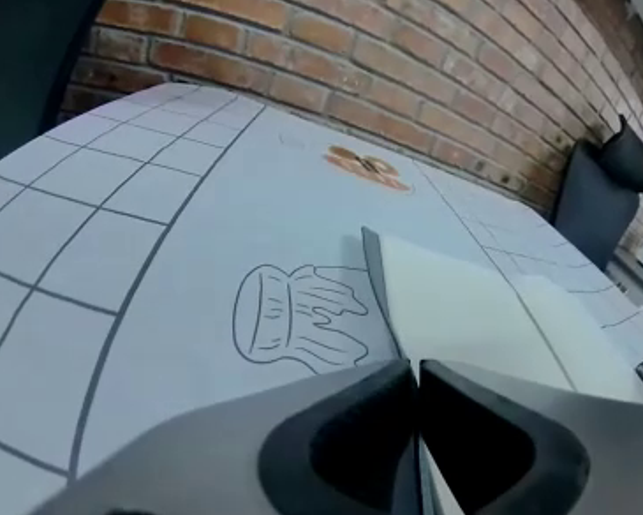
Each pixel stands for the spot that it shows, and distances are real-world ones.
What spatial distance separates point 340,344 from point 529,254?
345 millimetres

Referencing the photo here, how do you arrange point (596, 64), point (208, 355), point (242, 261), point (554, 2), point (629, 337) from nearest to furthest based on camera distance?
point (208, 355), point (242, 261), point (629, 337), point (554, 2), point (596, 64)

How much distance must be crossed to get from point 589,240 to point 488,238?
2.093 ft

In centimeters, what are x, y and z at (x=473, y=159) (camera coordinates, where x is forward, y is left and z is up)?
(55.5, -36.6, 24.6)

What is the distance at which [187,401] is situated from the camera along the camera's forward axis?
0.100m

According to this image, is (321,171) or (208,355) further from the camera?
(321,171)

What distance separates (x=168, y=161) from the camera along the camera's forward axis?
221 millimetres

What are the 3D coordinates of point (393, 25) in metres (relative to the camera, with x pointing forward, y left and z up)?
(0.374, -0.103, 0.428)

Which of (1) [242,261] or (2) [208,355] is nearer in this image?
(2) [208,355]

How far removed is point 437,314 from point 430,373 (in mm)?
78

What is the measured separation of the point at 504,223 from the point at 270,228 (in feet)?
1.324

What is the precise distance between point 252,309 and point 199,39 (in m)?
0.513

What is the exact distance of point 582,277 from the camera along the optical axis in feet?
1.016

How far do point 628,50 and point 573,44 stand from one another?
0.269 meters

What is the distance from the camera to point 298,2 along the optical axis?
1.168 ft

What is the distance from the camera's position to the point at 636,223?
0.747 m

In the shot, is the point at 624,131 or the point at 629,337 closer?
the point at 629,337

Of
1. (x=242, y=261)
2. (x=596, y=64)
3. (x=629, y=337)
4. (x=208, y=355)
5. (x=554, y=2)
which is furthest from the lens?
(x=596, y=64)

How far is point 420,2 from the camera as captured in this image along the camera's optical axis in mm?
339

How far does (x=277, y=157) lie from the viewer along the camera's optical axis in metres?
0.294

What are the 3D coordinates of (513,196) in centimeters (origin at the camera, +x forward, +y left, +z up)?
(63.1, -56.0, 17.8)

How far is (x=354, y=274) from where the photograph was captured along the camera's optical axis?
7.24 inches

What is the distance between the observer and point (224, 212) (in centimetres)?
19.5
